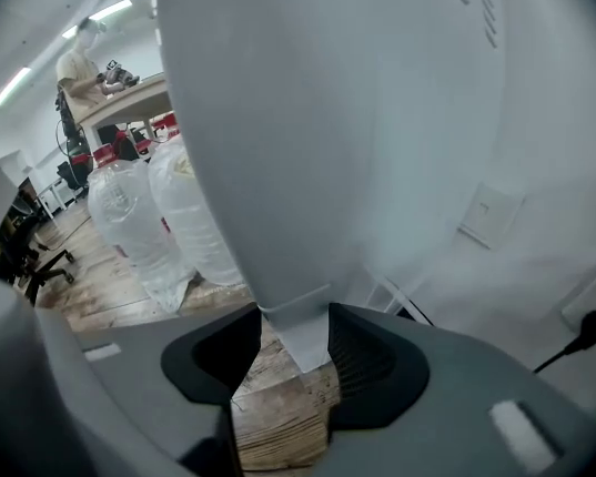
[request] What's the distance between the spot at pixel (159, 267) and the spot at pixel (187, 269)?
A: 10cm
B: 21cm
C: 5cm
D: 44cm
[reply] A
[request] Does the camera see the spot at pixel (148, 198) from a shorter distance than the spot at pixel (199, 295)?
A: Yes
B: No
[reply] A
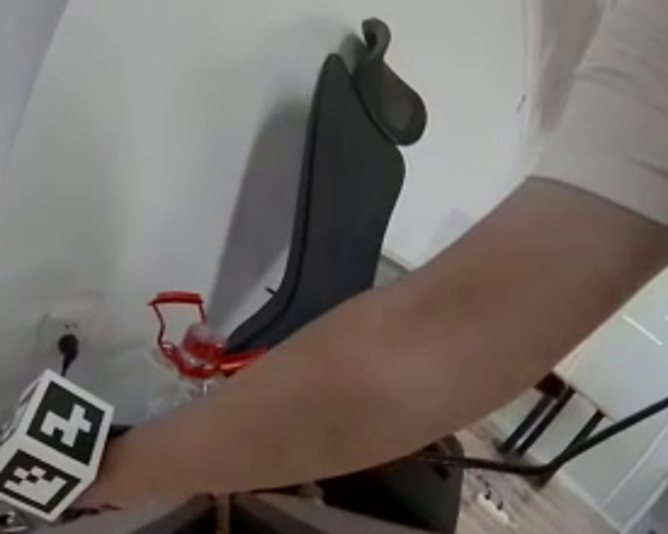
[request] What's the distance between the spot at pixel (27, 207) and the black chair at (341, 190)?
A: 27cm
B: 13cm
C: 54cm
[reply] C
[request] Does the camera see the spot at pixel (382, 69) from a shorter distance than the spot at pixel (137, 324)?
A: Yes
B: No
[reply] B
